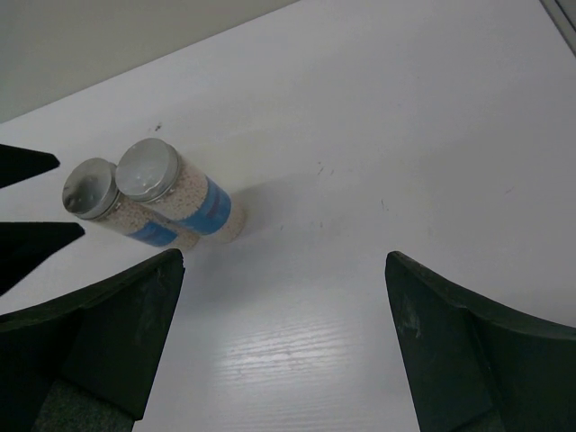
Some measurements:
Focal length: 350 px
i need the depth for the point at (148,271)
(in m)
0.119 meters
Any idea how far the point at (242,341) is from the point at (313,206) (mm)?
167 millimeters
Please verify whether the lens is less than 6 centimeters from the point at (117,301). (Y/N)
N
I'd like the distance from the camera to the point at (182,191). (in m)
0.318 meters
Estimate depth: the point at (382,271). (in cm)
35.8 centimeters
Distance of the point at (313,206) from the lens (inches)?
16.0 inches
